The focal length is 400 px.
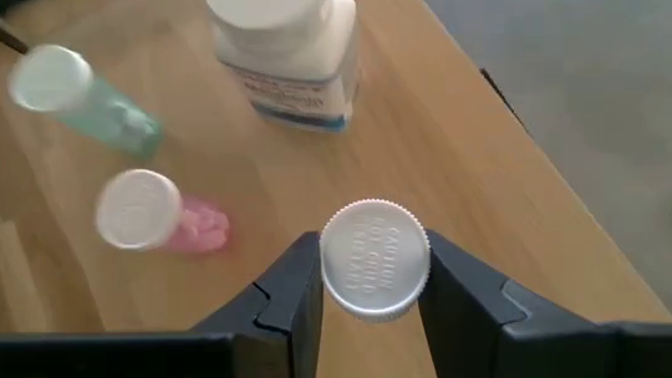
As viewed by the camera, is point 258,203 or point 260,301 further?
point 258,203

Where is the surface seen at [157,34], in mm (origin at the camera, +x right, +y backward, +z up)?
(-96, -211, 83)

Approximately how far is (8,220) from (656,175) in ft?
4.563

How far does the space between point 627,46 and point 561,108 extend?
0.291 m

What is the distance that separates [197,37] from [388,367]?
0.185 meters

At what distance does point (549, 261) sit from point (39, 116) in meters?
0.441

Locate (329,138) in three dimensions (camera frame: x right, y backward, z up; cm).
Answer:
(-0.3, -19.2, 2.4)

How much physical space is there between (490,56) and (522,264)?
1195 mm

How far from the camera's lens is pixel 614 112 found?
114.5 centimetres

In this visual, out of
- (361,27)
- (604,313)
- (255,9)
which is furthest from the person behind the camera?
(361,27)

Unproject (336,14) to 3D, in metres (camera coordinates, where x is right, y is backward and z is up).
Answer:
(0.000, -0.128, 0.056)

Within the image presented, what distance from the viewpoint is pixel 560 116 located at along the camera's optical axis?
3.787 ft

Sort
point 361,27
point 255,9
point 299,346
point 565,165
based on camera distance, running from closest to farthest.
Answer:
point 299,346 → point 255,9 → point 361,27 → point 565,165

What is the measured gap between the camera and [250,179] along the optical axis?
190mm

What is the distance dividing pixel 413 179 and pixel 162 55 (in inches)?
5.71

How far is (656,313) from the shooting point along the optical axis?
16.5 centimetres

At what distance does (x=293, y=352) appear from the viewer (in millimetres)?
61

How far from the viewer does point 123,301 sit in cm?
33.2

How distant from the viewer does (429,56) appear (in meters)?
0.196

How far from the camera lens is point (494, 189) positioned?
0.181 meters

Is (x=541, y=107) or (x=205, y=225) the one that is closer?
(x=205, y=225)

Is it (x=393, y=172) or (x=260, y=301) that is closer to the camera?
(x=260, y=301)

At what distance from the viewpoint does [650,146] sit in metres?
1.117
